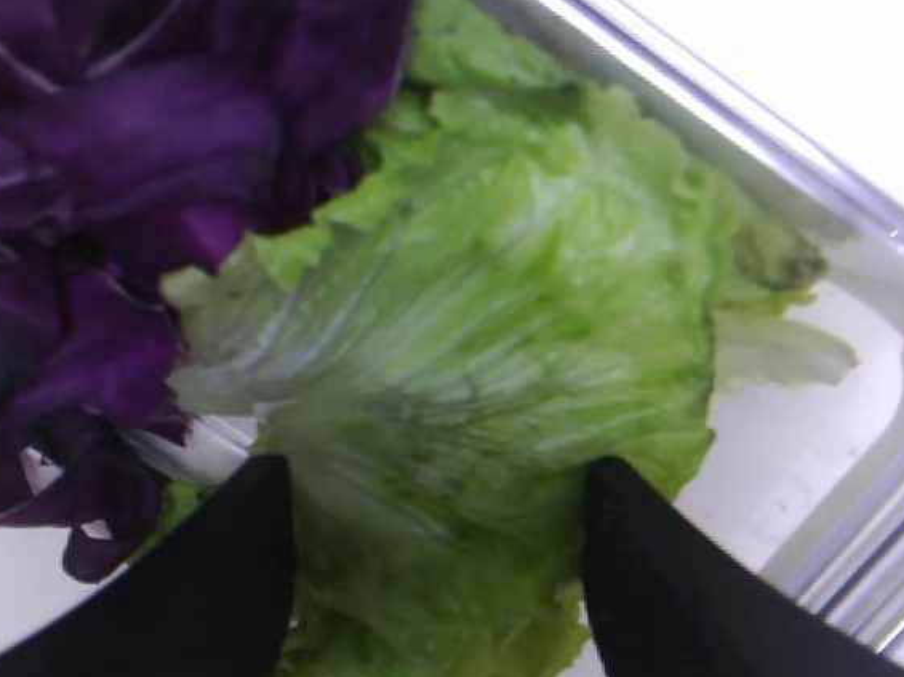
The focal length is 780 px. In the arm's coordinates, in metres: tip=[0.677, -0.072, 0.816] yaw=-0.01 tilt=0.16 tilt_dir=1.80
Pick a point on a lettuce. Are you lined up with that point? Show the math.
Lettuce: at (519, 341)
Going straight down, the gripper lands at: (440, 518)
Gap right in the picture ≈ 0.012 m
Gap up in the picture ≈ 0.028 m
Picture right, in the arm's axes = (cos(yaw), sin(yaw)) = (cos(-0.01), sin(-0.01)) = (1.000, -0.010)
Picture up, in the arm's axes = (-sin(yaw), cos(yaw)) = (0.010, 1.000)
Move = gap right × picture right + gap up × picture up = 0.012 × (1.000, -0.010) + 0.028 × (0.010, 1.000) = (0.012, 0.028) m
New position = tip + move = (0.677, -0.072) + (0.012, 0.028) = (0.689, -0.044) m
Length of the move = √(0.012² + 0.028²) = 0.030 m
Lined up (within 0.02 m)? 0.030 ≥ 0.02, so no
